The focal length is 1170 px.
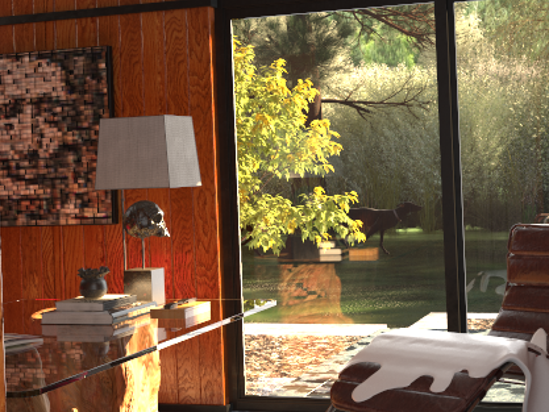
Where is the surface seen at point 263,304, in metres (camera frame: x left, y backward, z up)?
(0.04, -4.44, -0.37)

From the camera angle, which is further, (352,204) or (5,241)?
(5,241)

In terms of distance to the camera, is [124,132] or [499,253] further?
[499,253]

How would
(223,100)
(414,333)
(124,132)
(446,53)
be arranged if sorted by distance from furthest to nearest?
(223,100) → (446,53) → (124,132) → (414,333)

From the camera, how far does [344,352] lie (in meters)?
5.45

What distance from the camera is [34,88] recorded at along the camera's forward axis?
5.74 meters

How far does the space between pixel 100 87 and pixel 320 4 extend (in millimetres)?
1140

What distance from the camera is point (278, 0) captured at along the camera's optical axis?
5.46 metres

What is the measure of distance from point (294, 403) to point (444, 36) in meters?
1.84

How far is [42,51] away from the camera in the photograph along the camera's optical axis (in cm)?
572

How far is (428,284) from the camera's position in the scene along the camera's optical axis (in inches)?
209

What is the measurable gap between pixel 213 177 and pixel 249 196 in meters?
0.20

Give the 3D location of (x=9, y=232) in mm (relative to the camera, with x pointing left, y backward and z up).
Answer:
(1342, -5899, -133)

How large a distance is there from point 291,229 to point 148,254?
2.36ft

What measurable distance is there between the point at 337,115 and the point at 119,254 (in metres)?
1.28

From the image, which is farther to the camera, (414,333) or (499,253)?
(499,253)

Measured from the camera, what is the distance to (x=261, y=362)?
5.58 meters

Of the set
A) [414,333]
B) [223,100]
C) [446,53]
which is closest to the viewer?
[414,333]

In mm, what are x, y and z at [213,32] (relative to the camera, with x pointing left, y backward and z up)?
(290, -5559, 833)

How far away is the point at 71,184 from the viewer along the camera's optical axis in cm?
571

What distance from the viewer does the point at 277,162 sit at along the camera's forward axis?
5.51m

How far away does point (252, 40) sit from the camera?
5.52 m

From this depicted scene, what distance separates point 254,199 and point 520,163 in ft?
4.09
